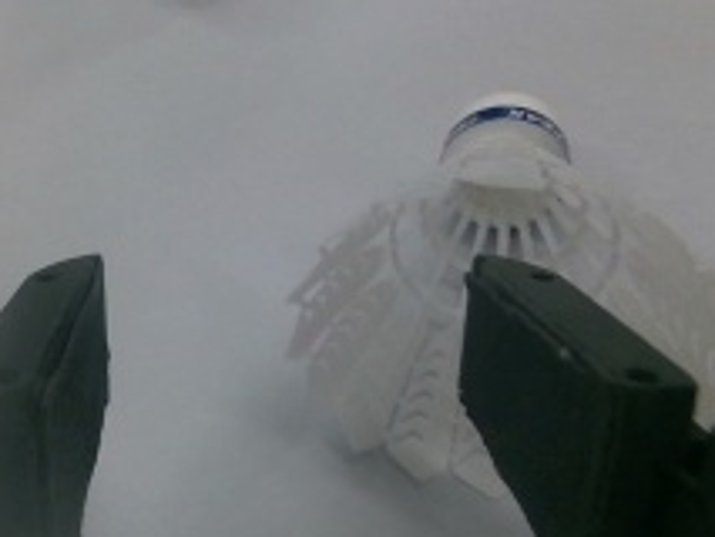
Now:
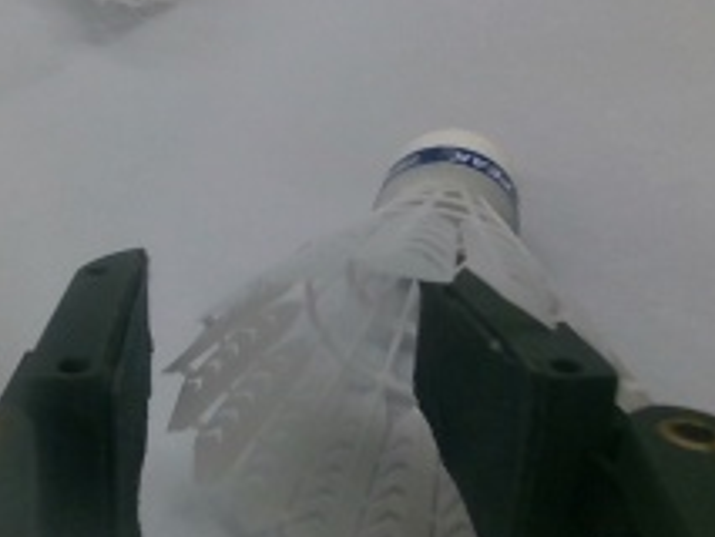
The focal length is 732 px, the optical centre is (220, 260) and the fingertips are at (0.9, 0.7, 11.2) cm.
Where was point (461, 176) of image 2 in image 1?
[518, 130]
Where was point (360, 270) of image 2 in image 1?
[431, 219]
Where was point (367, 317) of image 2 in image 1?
[441, 261]
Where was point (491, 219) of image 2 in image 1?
[541, 167]
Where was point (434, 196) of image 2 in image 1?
[493, 150]
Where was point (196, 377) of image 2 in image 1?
[308, 309]
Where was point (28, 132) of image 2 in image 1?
[127, 84]
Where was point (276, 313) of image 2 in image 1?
[368, 256]
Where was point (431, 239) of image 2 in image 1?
[492, 189]
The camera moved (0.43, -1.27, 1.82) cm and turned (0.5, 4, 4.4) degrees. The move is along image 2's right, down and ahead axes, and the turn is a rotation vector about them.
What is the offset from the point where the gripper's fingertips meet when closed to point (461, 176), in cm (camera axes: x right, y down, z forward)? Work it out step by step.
In image 1: (518, 130)
Lens distortion: small
With the camera's turn undone = (518, 130) rotated by (-0.5, -4, -4.4) degrees = (449, 120)
Disparity in y = 120 - 176 = -56 px
Pixels from centre = 120 - 260 = -140 px
Depth = (focal length * move down - pixels from centre * move ahead) / disparity = (732 * (-1.27) - (-140) * 1.82) / (-56) = (-929.64 - (-254.8)) / (-56) = -674.84 / (-56) = 12.1 cm
Right of the camera = (x - centre x) * depth / focal length = (461 - 220) * 12.1 / 732 = 4.0 cm
Down from the camera = (y - centre y) * depth / focal length = (176 - 260) * 12.1 / 732 = -1.4 cm
Offset = (right, down, depth) - fingertips = (4.0, -1.4, 12.1) - (0.9, 0.7, 11.2) = (3.1, -2.1, 0.9) cm
Between the fingers? maybe
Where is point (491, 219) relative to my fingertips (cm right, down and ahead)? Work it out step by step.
In image 1: (541, 167)
Lens distortion: small
With the camera's turn undone = (541, 167) rotated by (-0.5, -4, -4.4) degrees = (474, 154)
Disparity in y = 154 - 219 = -65 px
Pixels from centre = 154 - 260 = -106 px
Depth = (focal length * move down - pixels from centre * move ahead) / disparity = (732 * (-1.27) - (-106) * 1.82) / (-65) = (-929.64 - (-192.92)) / (-65) = -736.72 / (-65) = 11.3 cm
Right of the camera = (x - centre x) * depth / focal length = (491 - 220) * 11.3 / 732 = 4.2 cm
Down from the camera = (y - centre y) * depth / focal length = (219 - 260) * 11.3 / 732 = -0.6 cm
Offset = (right, down, depth) - fingertips = (4.2, -0.6, 11.3) - (0.9, 0.7, 11.2) = (3.3, -1.3, 0.1) cm
Between the fingers? maybe
